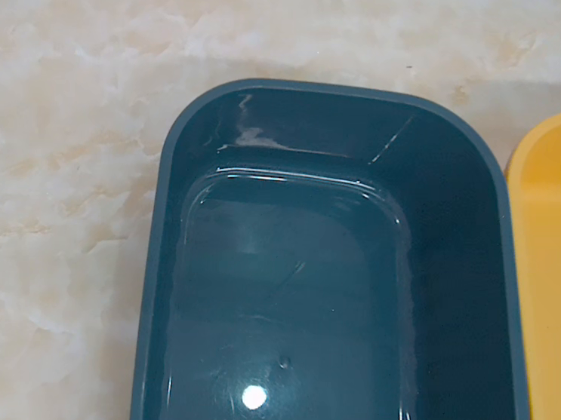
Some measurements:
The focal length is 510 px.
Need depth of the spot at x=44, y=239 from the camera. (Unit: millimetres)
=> Roughly 277 mm from the viewpoint.
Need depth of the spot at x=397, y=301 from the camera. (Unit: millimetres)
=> Roughly 319 mm from the viewpoint.
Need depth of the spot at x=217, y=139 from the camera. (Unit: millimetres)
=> Roughly 294 mm from the viewpoint.
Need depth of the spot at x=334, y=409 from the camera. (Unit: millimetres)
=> Roughly 286 mm from the viewpoint.
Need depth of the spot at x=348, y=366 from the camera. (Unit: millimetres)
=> Roughly 297 mm from the viewpoint.
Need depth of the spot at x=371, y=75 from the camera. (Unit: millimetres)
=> Roughly 380 mm from the viewpoint.
